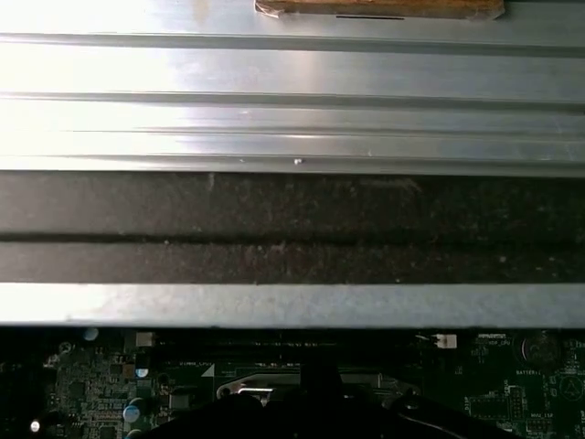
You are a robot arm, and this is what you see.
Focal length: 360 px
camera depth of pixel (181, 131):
22.5 cm
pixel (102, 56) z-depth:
22.8 cm
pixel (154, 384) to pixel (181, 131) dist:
14.6 cm
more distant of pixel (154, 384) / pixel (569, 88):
Pixel (569, 88)
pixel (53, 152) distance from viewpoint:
22.0 cm
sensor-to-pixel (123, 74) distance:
22.7 cm
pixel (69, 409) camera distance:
18.0 cm
